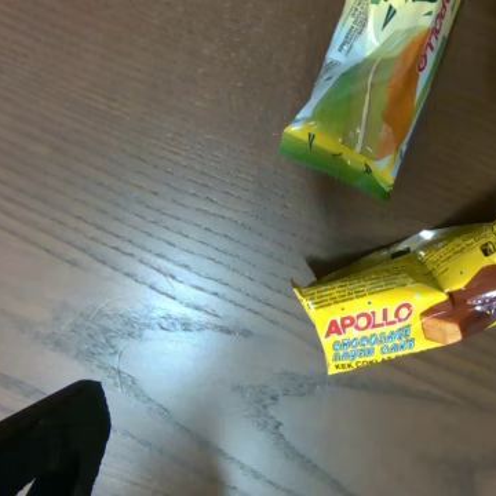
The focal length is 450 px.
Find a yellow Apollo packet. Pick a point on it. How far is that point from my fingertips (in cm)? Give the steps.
Where the fingertips would meet: pixel (305, 407), depth ≈ 9.5 cm
Yellow Apollo packet: pixel (460, 277), depth ≈ 19.1 cm
Ahead = object depth − fingertip depth = 19.1 − 9.5 = 9.6 cm
Right of the fingertips ≈ 6.5 cm
Down from the fingertips ≈ -2.1 cm
Total distance = √(ahead² + right² + down²) = √(9.6² + 6.5² + (-2.1)²) = 11.8 cm
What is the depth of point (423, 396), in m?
0.226
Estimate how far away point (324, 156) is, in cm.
18.6
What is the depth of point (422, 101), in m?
0.190
